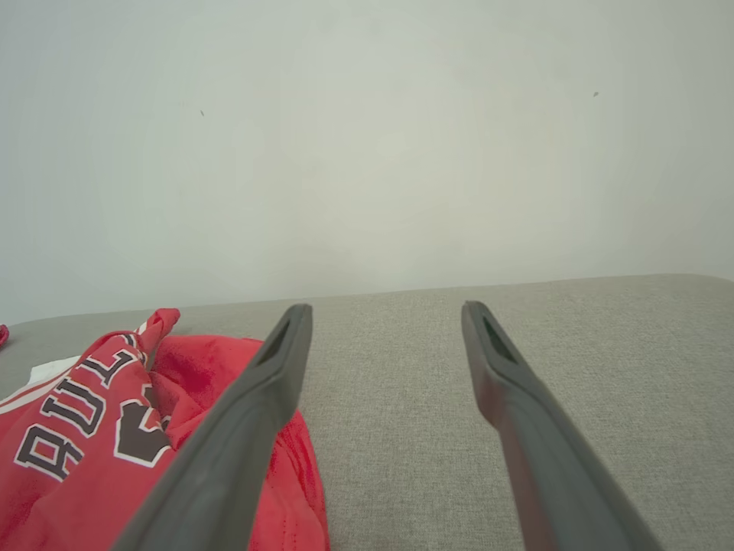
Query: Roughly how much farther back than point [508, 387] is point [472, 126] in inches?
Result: 18.2 in
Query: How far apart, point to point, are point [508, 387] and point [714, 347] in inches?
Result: 12.5 in
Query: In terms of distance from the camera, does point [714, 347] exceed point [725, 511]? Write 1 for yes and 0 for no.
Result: 1
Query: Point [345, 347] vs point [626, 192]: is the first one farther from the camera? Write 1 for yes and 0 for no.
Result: 0
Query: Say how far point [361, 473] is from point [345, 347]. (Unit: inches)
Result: 5.4 in
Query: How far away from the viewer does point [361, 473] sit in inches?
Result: 8.7 in
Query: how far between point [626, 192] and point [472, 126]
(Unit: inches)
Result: 9.8 in
